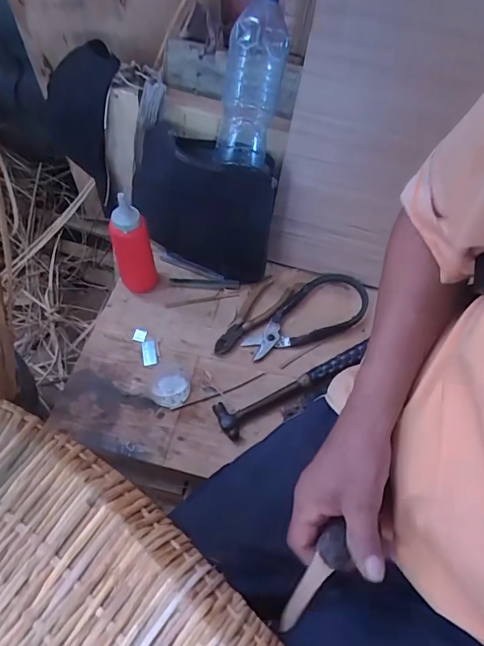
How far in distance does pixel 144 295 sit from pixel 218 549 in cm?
39.6

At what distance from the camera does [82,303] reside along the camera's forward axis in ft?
3.617

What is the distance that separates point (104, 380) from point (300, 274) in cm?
35.9

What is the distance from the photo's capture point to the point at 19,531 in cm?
36.1

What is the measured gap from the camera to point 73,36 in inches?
30.91

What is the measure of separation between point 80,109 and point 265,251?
1.180 ft

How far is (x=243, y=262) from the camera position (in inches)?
28.56

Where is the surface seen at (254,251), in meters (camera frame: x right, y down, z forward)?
(0.021, -0.119, 0.707)

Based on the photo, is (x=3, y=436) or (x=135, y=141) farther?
(x=135, y=141)

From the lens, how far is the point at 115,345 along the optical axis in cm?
62.5

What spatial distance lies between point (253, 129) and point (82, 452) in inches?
18.72

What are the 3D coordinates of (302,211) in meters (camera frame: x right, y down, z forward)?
(0.094, -0.174, 0.656)

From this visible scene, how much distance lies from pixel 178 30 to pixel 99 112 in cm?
23.1

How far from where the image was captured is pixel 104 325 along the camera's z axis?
63.7 cm

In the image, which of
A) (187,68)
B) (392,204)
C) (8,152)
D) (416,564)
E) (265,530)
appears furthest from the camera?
(8,152)

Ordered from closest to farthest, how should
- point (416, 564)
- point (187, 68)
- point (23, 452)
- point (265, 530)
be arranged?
point (416, 564), point (23, 452), point (265, 530), point (187, 68)

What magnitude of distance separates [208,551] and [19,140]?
124.8cm

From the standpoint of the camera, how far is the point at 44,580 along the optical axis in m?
0.351

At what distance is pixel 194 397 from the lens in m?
0.589

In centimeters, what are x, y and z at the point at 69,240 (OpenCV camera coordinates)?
(-47.0, -22.4, 115.5)

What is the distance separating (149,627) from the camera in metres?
0.326

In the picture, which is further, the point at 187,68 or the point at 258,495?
the point at 187,68

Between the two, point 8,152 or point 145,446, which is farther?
point 8,152
